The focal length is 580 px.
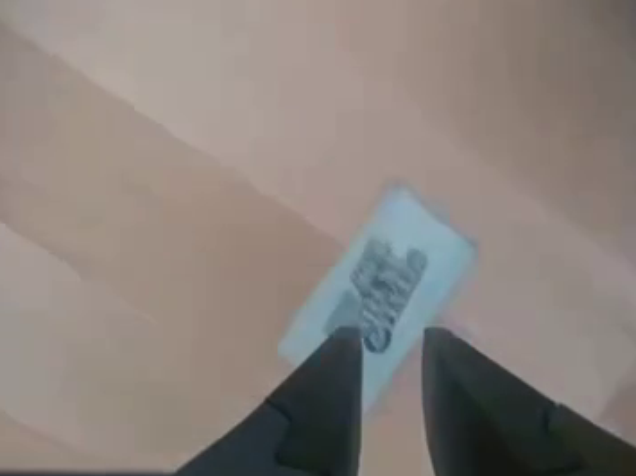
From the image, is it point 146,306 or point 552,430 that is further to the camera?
point 146,306

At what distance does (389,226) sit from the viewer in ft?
0.590

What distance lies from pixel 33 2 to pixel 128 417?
0.398ft

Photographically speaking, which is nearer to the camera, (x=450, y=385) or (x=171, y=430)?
(x=450, y=385)

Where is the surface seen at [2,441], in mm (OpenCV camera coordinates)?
(-92, 60, 168)

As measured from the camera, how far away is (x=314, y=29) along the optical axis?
6.85 inches

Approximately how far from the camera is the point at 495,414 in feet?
0.220

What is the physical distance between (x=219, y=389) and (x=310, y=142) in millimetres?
80

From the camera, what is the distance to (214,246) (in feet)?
0.567

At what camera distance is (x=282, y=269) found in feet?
0.577

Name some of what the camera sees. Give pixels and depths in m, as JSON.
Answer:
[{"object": "packet", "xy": [375, 276], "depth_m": 0.180}]

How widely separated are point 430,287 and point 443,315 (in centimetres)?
1.0

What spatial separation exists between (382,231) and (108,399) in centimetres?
9.7

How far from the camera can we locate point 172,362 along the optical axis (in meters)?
0.173

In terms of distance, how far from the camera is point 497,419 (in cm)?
6.6

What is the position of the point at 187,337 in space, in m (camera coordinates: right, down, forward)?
(-0.039, 0.030, 0.173)

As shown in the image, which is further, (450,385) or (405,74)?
(405,74)

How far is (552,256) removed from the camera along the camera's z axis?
0.614ft
